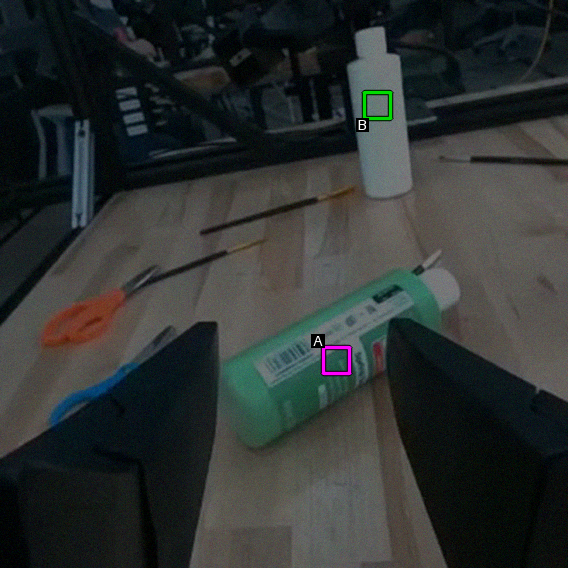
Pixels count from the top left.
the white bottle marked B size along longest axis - 16.3 cm
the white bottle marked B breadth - 4.9 cm
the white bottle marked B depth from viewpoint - 52.8 cm
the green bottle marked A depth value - 30.2 cm
